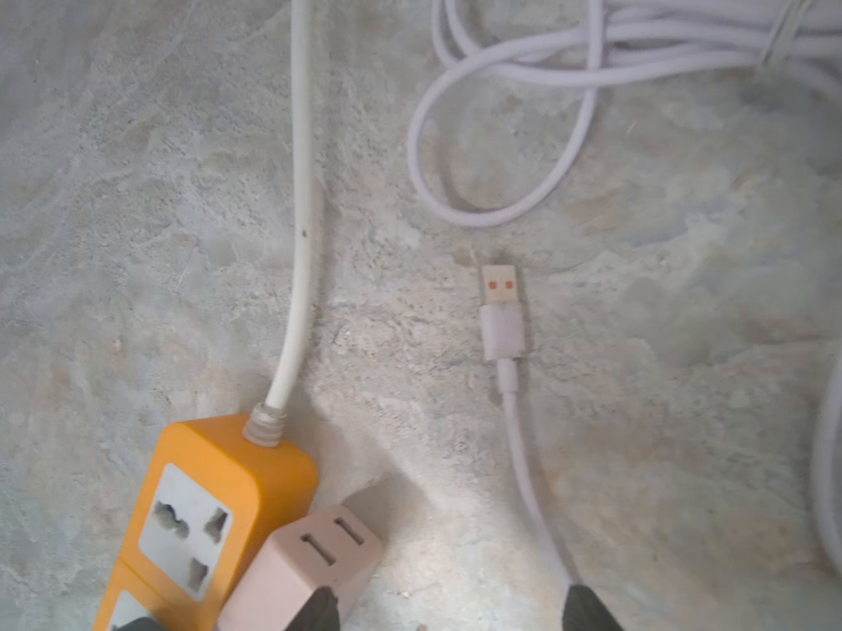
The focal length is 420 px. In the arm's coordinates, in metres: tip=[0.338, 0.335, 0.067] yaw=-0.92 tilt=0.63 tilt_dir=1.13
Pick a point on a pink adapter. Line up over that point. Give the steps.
Pink adapter: at (290, 585)
Spot straight below the gripper: (499, 538)
Gap right in the image ≈ -0.055 m
Gap up in the image ≈ -0.007 m
Image right, in the arm's axes = (cos(yaw), sin(yaw)) = (cos(-0.92), sin(-0.92)) = (0.606, -0.796)
Image up, in the arm's axes = (-sin(yaw), cos(yaw)) = (0.796, 0.606)
Move = gap right * image right + gap up * image up = -0.055 * (0.606, -0.796) + (-0.007) * (0.796, 0.606) = (-0.039, 0.040) m
Goal = tip + move = (0.338, 0.335) + (-0.039, 0.040) = (0.299, 0.375) m
Distance to move = sqrt((-0.039)^2 + 0.040^2) = 0.056 m
Lined up before the move (within 0.02 m)? 0.056 >= 0.02, so no
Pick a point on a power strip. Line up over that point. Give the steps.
Power strip: at (231, 462)
Spot straight below the gripper: (499, 538)
Gap right in the image ≈ -0.087 m
Gap up in the image ≈ 0.023 m
Image right, in the arm's axes = (cos(yaw), sin(yaw)) = (cos(-0.92), sin(-0.92)) = (0.606, -0.796)
Image up, in the arm's axes = (-sin(yaw), cos(yaw)) = (0.796, 0.606)
Move = gap right * image right + gap up * image up = -0.087 * (0.606, -0.796) + 0.023 * (0.796, 0.606) = (-0.034, 0.083) m
Goal = tip + move = (0.338, 0.335) + (-0.034, 0.083) = (0.304, 0.418) m
Distance to move = sqrt((-0.034)^2 + 0.083^2) = 0.090 m
Lined up before the move (within 0.02 m)? 0.090 >= 0.02, so no
